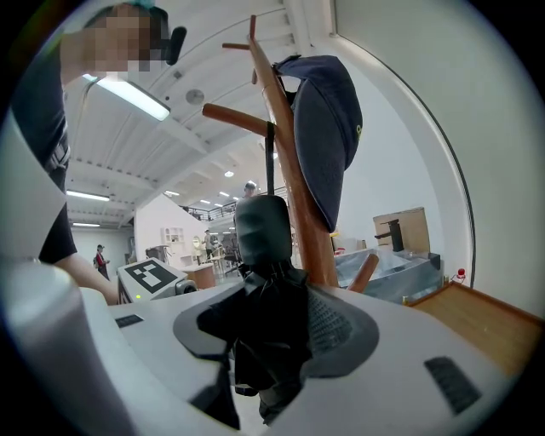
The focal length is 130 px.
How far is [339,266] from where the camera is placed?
2.745 feet

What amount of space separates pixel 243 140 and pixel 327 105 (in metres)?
2.398

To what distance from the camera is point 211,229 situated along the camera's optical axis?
4.022 metres

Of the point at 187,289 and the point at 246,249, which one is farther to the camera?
the point at 187,289

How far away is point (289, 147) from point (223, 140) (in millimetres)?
2571

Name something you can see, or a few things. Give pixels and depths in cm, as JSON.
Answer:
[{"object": "navy cap", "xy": [328, 135], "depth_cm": 8.7}]

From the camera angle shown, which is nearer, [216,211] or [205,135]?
[205,135]

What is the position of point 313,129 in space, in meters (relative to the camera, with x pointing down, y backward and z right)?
(-0.064, -0.081, 0.028)

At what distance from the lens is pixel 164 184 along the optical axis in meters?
2.589

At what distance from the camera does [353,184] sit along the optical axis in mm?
1310

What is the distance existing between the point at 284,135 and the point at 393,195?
0.916 metres

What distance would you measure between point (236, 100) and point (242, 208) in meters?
2.279

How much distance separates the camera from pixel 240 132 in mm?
1985

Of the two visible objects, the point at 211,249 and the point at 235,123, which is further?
the point at 211,249

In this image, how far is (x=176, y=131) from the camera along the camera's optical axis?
1.489 m

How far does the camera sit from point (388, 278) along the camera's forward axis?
1.172ft

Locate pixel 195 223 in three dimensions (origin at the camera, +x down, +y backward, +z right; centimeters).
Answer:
(18.9, -440.8, -296.8)

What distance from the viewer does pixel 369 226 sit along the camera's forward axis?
1.140m
